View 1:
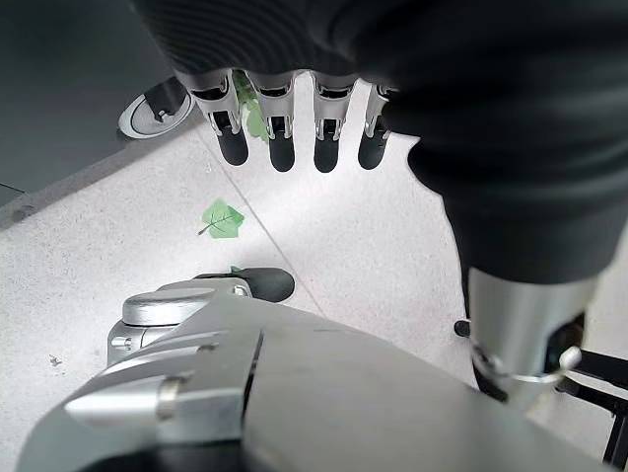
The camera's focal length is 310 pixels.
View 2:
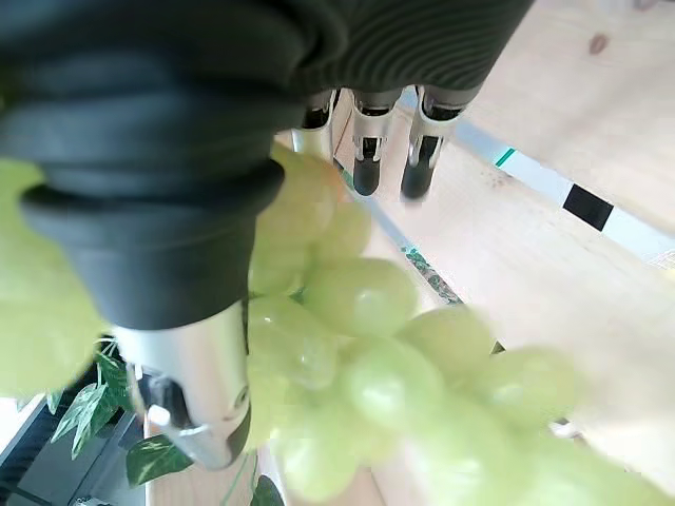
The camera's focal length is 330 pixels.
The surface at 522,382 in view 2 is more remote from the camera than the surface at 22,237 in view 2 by 4.5 cm.
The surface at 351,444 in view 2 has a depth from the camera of 11.9 cm.
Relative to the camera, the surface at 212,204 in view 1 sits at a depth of 56.9 cm.
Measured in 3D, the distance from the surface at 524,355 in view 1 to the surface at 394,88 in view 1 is 6.2 cm.
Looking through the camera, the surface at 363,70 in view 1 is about 6.5 cm away.
